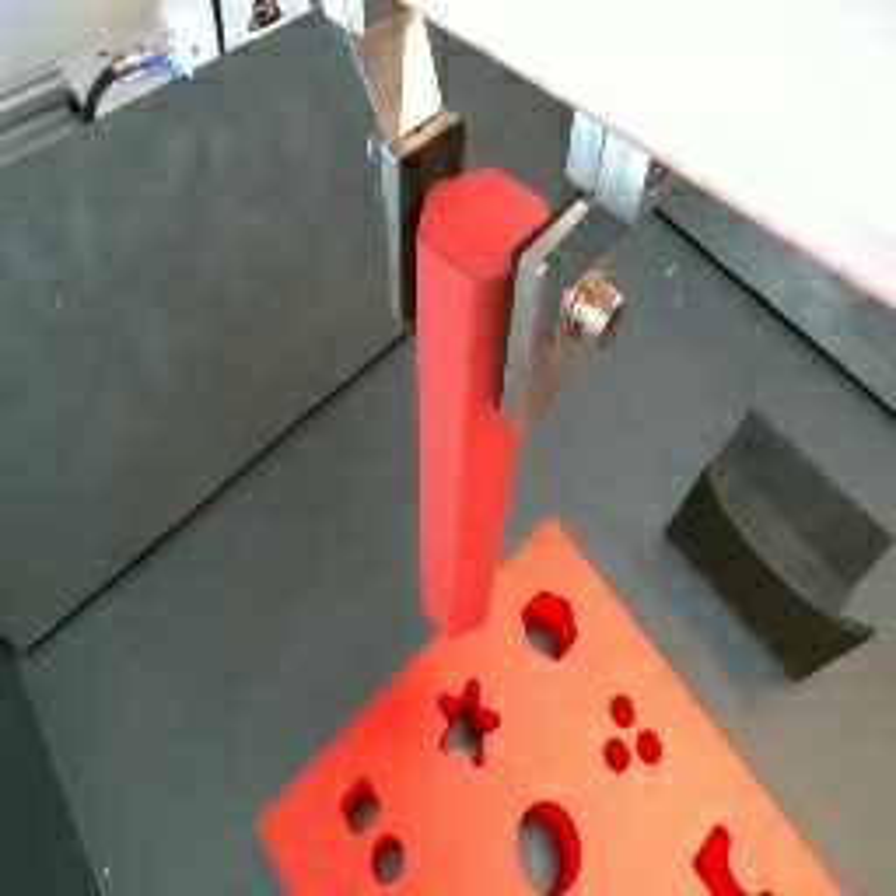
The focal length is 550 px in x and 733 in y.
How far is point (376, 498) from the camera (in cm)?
43.3
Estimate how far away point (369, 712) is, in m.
0.321
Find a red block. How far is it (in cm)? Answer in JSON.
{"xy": [470, 225], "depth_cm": 13.1}
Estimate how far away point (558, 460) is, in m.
0.454
